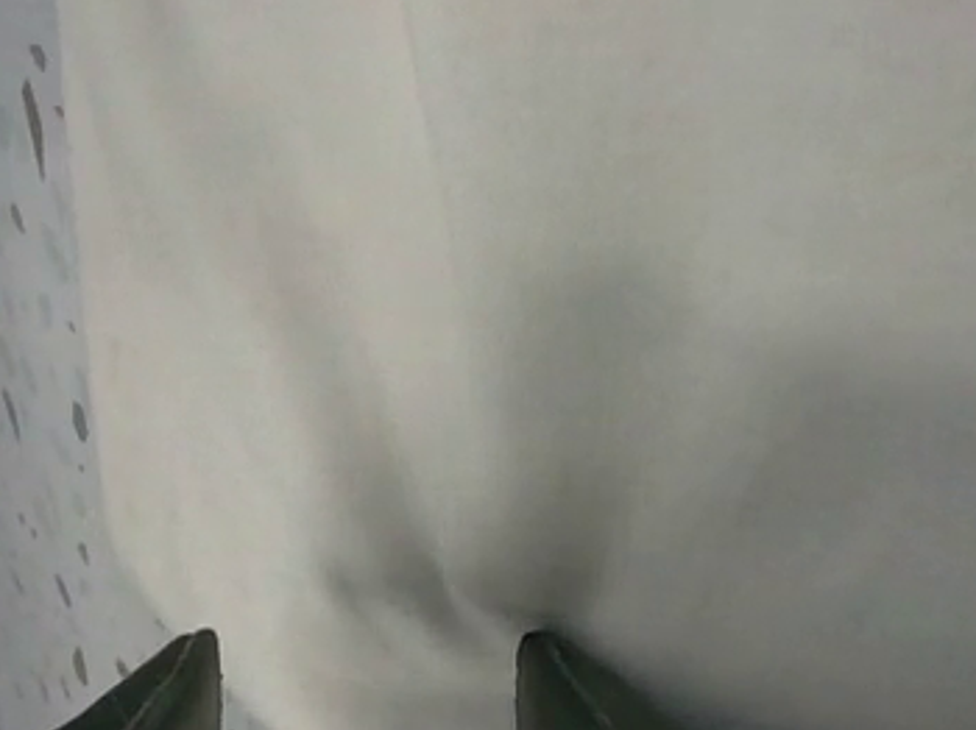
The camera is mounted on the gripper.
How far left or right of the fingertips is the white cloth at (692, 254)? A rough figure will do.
3 cm right.
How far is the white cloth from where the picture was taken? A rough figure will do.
The white cloth sits about 10 cm away.
